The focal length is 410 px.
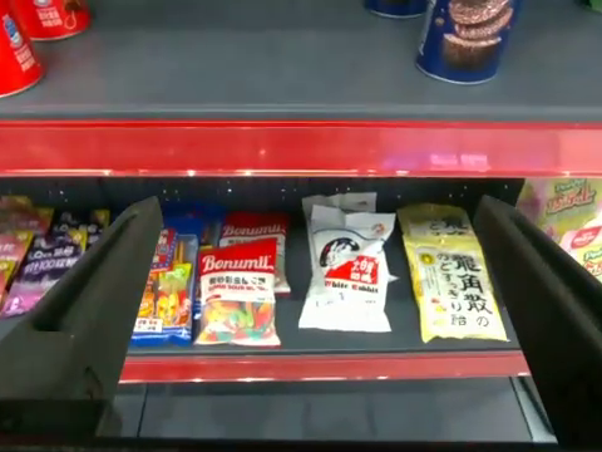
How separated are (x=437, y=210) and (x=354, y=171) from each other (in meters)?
0.56

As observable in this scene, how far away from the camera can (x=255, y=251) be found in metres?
0.70

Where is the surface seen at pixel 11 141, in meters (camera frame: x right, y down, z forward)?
(-0.210, -0.062, 0.288)

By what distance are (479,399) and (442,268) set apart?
584mm

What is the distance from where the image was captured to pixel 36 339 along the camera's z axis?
73 millimetres

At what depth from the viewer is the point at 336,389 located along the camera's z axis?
3.510ft

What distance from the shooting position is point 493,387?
112.0 centimetres

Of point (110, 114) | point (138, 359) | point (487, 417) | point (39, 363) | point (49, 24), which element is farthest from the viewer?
point (487, 417)

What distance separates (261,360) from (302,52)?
44.8cm

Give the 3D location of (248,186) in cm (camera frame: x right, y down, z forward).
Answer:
(-9.9, -7.4, 77.1)

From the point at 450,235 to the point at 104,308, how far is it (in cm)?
77.2

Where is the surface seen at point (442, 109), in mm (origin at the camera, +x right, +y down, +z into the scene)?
(101, -83, 299)

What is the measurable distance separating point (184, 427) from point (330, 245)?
25.13 inches

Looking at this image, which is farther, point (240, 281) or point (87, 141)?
point (240, 281)

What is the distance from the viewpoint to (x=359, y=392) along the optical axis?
109.1 centimetres

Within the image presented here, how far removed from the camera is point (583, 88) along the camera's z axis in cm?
32.8

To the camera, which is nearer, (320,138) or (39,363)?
(39,363)

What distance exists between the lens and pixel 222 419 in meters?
1.02

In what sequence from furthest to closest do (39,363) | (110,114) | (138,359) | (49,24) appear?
(138,359)
(49,24)
(110,114)
(39,363)

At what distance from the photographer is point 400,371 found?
2.150ft

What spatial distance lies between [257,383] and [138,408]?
0.980 ft

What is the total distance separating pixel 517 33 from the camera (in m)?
0.40
